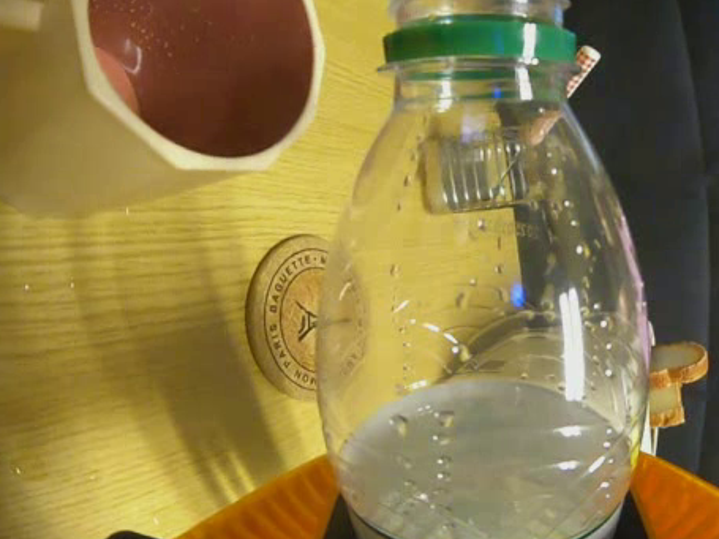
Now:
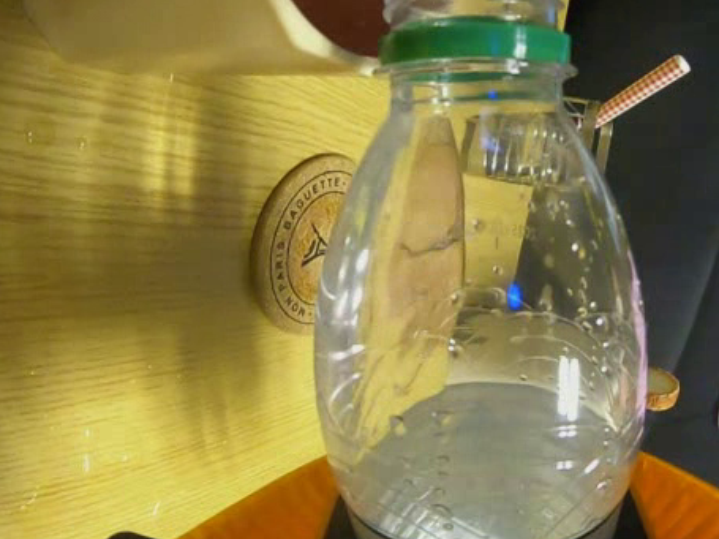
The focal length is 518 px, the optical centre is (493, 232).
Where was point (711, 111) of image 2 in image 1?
[653, 84]
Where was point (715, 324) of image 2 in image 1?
out of view
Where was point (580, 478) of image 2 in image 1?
moved
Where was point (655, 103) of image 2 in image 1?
[596, 93]
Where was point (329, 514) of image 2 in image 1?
on the gripper
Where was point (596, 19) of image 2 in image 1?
hidden
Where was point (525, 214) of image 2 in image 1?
moved
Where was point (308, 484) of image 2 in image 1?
on the gripper
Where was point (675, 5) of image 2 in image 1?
out of view
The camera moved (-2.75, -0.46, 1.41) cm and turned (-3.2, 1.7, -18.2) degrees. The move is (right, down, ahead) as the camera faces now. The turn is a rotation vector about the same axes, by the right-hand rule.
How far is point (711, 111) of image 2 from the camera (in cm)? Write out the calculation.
Match in image 1: (653, 84)
Lens distortion: too large to triangulate
Estimated depth ~ 59.7 cm
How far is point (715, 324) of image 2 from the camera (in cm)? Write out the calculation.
Match in image 1: out of view, so can't triangulate
Estimated depth ~ 60.2 cm
